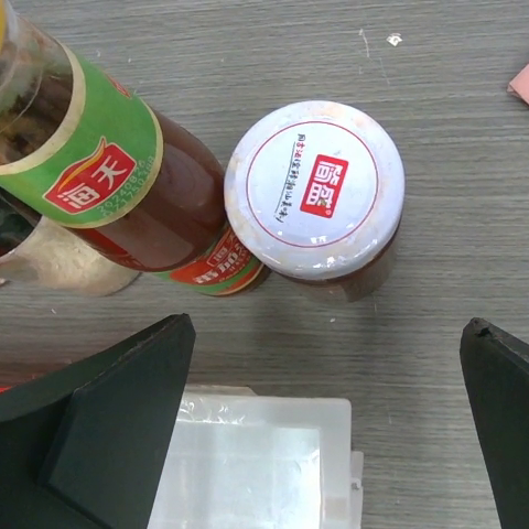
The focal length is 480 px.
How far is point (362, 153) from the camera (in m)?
0.158
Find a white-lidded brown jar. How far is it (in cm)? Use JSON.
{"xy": [315, 173], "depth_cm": 15.9}
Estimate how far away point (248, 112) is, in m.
0.271
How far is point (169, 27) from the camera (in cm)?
28.7
